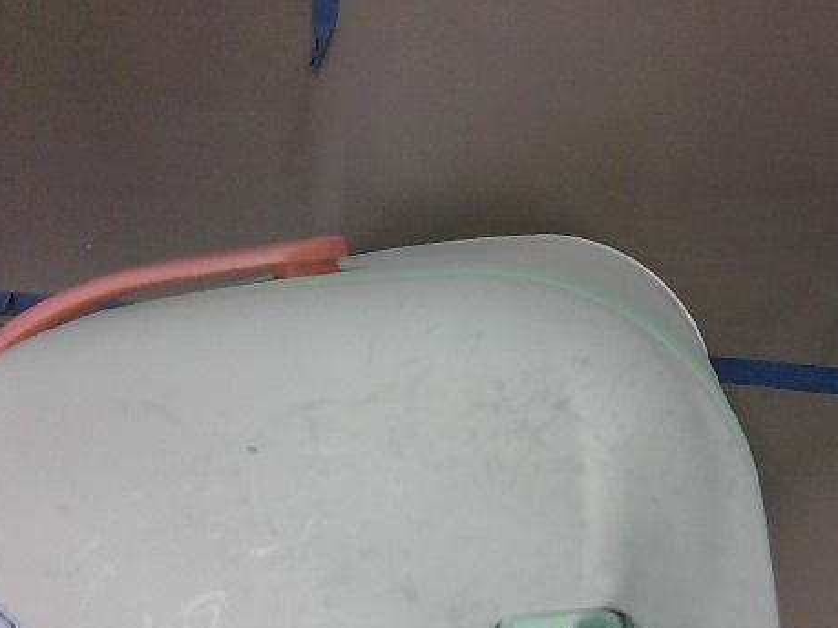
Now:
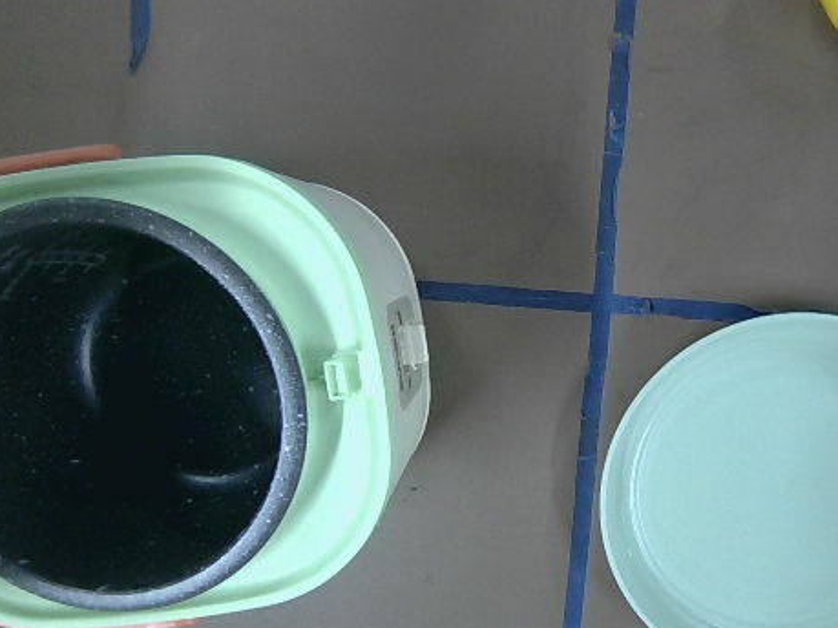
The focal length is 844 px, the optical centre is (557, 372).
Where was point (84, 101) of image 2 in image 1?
[253, 110]
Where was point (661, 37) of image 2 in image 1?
out of view
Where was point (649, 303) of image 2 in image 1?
out of view
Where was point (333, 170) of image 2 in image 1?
[585, 204]
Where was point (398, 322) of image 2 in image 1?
hidden
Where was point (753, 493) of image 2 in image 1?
out of view
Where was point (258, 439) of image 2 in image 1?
hidden
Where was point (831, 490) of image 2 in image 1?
out of view
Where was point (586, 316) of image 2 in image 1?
out of view
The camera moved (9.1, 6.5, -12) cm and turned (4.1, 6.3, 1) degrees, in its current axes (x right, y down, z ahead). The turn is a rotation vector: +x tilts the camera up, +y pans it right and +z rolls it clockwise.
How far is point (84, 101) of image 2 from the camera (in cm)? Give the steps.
Match in image 1: (253, 110)
Lens distortion: small
Without the rotation = (253, 110) rotated by (-4.1, -6.3, -1) degrees = (146, 171)
Parallax in y = 171 − 101 = 70 px
Pixels from centre = 171 − 372 = -201 px
Depth = (focal length × move down − pixels from centre × move ahead) ÷ parallax = (844 × 6.5 − (-201) × (-12)) ÷ 70 = (5486 − 2412) ÷ 70 = 3074 ÷ 70 = 43.9 cm
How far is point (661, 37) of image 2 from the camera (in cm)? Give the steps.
Match in image 1: out of view, so can't triangulate
Estimated depth ≈ 42.6 cm
